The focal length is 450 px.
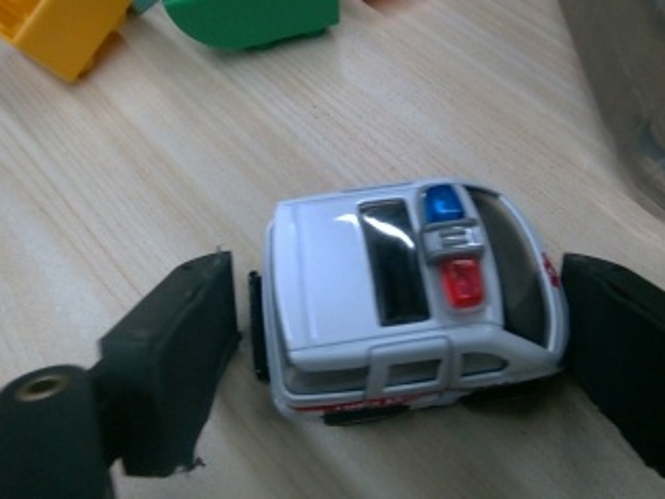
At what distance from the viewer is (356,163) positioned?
12.4cm

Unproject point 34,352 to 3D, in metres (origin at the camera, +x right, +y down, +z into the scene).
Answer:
(-0.068, 0.024, 0.106)

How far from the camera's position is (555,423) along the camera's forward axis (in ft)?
0.31

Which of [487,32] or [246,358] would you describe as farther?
[487,32]

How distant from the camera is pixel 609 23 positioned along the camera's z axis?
0.368ft

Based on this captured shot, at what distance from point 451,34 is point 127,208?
0.363ft

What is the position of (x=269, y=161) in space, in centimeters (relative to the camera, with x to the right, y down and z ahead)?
(-1.7, -2.4, 12.5)

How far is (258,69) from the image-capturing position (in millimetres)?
139

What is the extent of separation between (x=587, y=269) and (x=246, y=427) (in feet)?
0.25

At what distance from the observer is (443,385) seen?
74 mm

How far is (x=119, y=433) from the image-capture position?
0.06 metres

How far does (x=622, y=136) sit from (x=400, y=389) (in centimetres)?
9.2

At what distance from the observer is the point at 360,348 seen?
2.68 inches

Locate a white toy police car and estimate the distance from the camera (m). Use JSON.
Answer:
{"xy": [406, 296], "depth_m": 0.071}

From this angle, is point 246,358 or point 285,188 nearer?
point 246,358

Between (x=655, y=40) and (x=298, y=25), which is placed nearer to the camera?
(x=655, y=40)

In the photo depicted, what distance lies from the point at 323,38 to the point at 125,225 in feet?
0.27

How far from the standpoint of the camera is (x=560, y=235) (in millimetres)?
112
